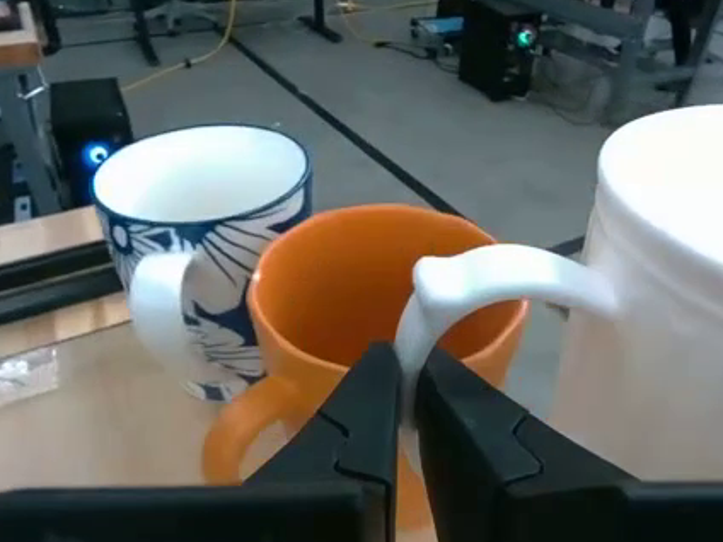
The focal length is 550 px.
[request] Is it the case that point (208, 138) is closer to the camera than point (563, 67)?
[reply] Yes
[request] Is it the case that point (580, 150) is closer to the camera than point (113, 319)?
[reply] No
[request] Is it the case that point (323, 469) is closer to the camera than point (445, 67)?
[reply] Yes
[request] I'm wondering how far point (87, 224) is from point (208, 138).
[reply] Approx. 47.4 cm
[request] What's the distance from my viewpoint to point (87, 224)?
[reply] Approx. 64.4 cm
